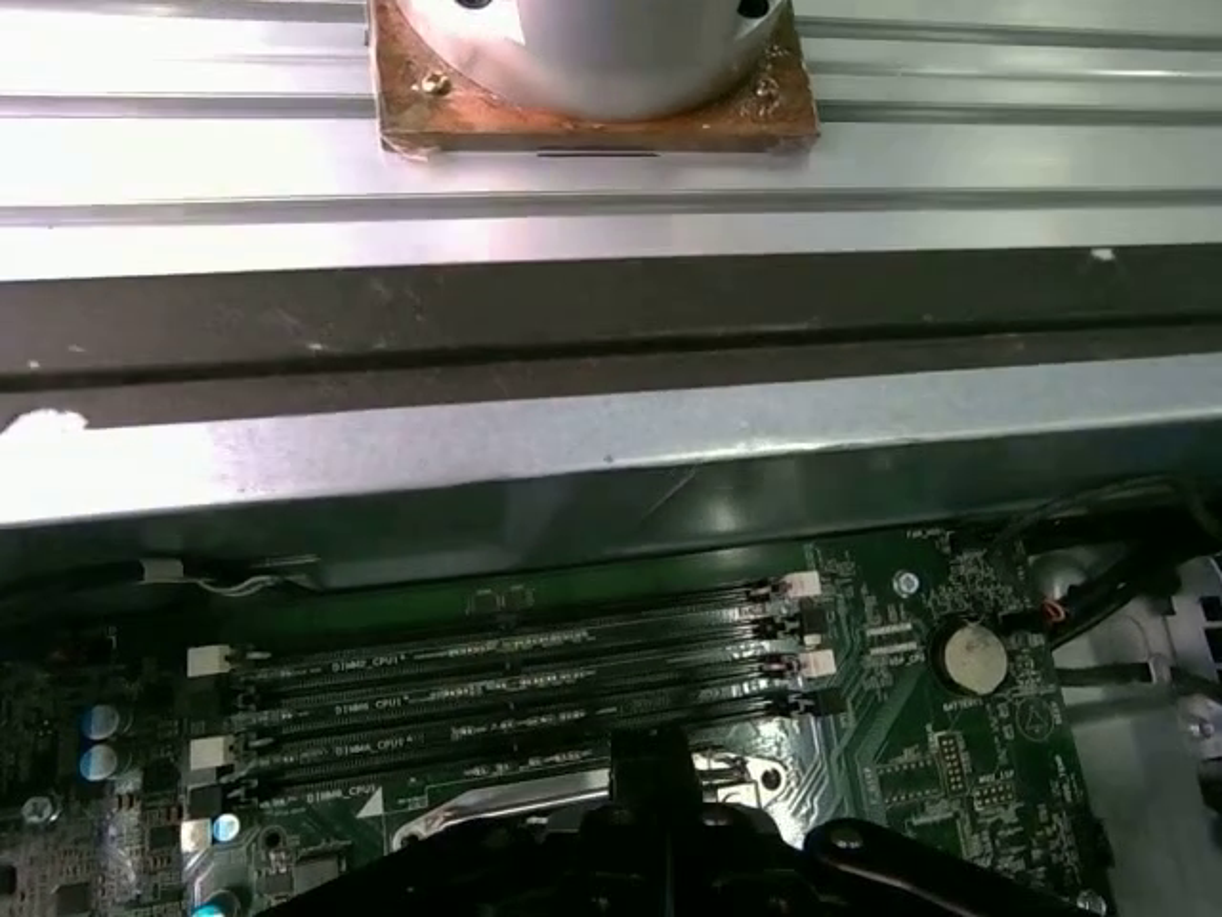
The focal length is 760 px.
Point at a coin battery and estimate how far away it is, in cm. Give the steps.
Position in the image: (976, 656)
Edges: (946, 633), (1000, 687)
Apparent size = √((1000 - 946)² + (687 - 633)²) = 76 px
Physical size ≈ 2.1 cm
Distance from the camera = focal length · physical size / apparent size = 760 · 2.1 / 76 = 21.0 cm
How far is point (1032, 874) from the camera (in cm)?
21.0
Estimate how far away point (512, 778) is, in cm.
19.1
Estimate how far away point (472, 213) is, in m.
0.26
